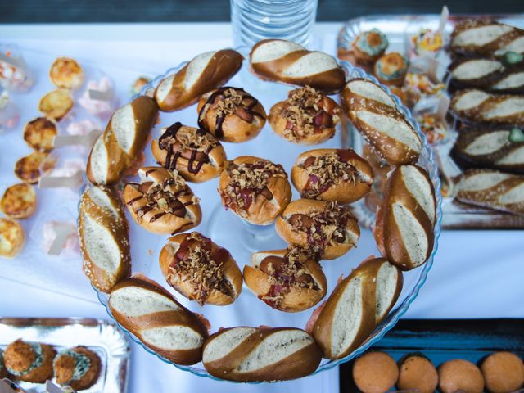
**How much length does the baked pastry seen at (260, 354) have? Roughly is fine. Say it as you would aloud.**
twelve centimetres

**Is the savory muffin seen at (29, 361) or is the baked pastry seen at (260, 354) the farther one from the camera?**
the savory muffin

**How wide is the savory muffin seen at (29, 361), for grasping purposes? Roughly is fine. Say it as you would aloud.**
six centimetres

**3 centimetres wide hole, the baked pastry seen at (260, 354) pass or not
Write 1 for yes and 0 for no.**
0

